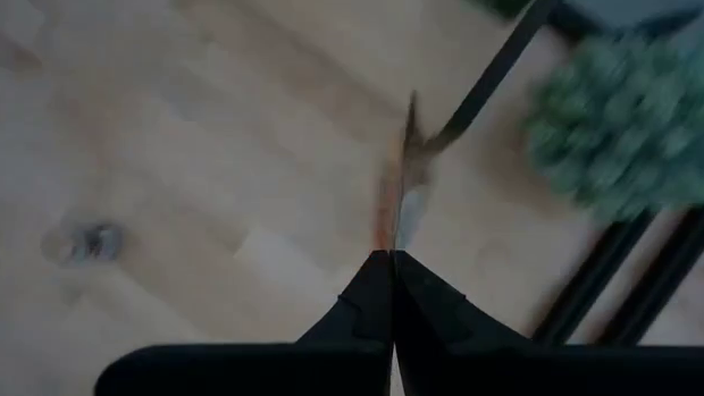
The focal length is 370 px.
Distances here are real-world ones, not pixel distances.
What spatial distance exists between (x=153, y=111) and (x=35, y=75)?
5.41 inches

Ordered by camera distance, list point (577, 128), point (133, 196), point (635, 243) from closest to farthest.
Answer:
1. point (577, 128)
2. point (635, 243)
3. point (133, 196)

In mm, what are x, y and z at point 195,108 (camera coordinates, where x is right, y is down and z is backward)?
(-163, -94, -386)

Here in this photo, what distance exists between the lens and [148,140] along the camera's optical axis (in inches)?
15.28

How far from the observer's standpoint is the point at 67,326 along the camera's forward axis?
1.272 ft

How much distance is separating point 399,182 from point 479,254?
10.9 cm

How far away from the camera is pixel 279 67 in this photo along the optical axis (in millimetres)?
383

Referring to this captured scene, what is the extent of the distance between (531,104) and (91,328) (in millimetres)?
512

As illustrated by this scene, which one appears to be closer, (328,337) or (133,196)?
(328,337)

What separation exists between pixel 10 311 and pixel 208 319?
21.5cm

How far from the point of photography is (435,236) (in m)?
0.372

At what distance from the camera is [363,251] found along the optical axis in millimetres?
375

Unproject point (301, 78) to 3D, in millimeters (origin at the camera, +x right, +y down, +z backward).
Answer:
(-52, -123, -382)

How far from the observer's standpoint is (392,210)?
1.228 feet

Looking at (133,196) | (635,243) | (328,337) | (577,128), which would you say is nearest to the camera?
(328,337)

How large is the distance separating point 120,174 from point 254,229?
15.6 cm

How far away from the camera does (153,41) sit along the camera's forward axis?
1.280ft

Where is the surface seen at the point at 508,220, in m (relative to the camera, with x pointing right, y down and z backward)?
(0.157, 0.023, -0.369)

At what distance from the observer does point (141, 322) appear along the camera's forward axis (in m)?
0.384

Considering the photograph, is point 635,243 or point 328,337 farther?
point 635,243

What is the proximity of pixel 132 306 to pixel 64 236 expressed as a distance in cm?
10.5

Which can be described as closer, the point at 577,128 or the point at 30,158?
the point at 577,128

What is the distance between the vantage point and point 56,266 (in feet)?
1.279
